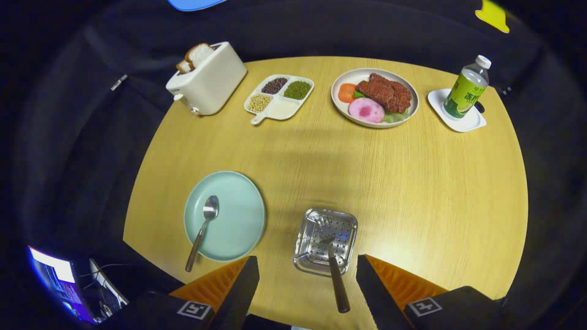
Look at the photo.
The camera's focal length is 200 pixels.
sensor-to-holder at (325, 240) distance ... 30.0 cm.
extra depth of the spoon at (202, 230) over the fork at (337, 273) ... 18.1 cm.
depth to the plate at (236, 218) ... 38.1 cm.
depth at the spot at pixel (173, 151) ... 53.1 cm.
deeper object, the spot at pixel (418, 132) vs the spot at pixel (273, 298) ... The spot at pixel (418, 132).
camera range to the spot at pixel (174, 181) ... 47.8 cm.
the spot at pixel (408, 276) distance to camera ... 8.8 cm.
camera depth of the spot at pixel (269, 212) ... 37.4 cm.
